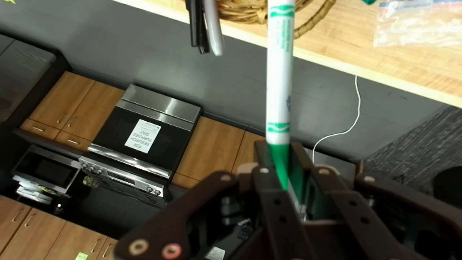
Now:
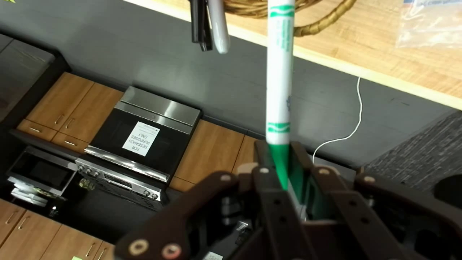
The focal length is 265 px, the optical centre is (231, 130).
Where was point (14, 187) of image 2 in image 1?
[19, 185]
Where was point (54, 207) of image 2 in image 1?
[59, 204]
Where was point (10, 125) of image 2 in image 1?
[14, 124]
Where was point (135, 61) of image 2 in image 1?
[135, 59]
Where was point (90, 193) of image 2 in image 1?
[94, 190]
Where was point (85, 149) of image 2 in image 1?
[88, 147]
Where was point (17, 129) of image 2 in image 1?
[20, 129]
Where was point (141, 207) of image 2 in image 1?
[144, 204]
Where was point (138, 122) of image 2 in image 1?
[140, 120]
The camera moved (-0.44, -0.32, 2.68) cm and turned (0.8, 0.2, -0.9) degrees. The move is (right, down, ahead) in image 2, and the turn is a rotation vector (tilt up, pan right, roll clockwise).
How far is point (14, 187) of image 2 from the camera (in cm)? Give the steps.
Same point in image 1: (19, 185)
Lens distortion: small
Without the rotation = (19, 185) rotated by (-0.8, -0.2, 0.9) degrees = (16, 186)
Disparity in x = 16 - 14 = 2 px, too small to triangulate
Depth by eye ≈ 233.3 cm
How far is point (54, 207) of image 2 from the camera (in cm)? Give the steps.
Same point in image 1: (59, 204)
Lens distortion: small
Without the rotation = (59, 204) rotated by (-0.8, -0.2, 0.9) degrees = (56, 205)
Disparity in x = 56 - 54 = 2 px, too small to triangulate
Depth by eye ≈ 231.1 cm
